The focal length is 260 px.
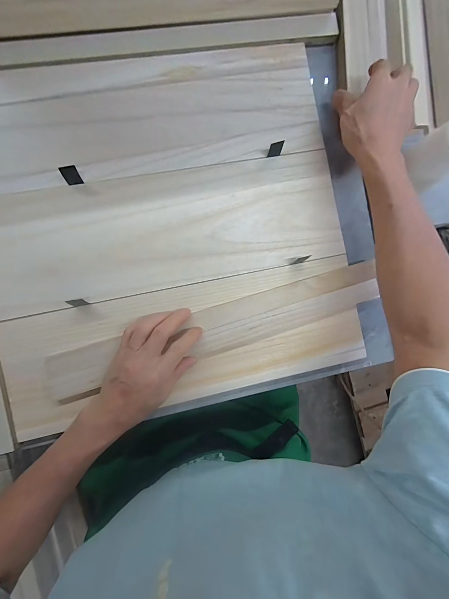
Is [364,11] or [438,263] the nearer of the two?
[438,263]

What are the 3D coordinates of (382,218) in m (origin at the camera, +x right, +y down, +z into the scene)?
(0.178, -0.090, 0.279)

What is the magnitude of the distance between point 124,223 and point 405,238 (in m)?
0.327

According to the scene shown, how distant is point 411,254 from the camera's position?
0.821ft

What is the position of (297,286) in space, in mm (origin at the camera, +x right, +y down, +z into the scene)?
(103, -17, 351)

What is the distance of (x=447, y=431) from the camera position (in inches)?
7.25

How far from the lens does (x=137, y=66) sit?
345mm

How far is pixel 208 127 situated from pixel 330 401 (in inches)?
42.73

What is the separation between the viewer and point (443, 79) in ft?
1.175

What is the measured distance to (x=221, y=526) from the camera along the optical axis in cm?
22.0

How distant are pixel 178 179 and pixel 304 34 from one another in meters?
0.275

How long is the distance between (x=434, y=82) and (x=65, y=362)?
0.647m

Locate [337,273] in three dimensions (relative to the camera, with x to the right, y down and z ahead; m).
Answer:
(0.162, -0.037, 0.360)

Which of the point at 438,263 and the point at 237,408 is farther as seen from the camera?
the point at 237,408

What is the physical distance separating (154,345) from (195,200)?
0.646ft

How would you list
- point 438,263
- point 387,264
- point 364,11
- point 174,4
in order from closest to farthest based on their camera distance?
point 438,263, point 387,264, point 174,4, point 364,11

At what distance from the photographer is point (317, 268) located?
1.180ft

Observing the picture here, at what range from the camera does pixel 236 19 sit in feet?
1.115

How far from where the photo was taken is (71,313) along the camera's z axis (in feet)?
1.103

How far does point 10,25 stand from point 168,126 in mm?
192

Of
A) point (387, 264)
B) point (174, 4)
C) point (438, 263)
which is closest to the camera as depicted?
point (438, 263)

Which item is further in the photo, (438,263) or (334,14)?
(334,14)

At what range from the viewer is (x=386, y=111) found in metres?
0.280
